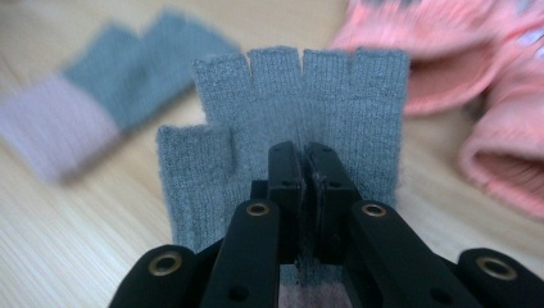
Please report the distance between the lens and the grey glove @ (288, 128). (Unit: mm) 100 millimetres
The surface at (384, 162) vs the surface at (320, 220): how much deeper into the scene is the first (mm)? 24 millimetres
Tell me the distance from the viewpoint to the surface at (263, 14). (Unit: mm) 246 millimetres
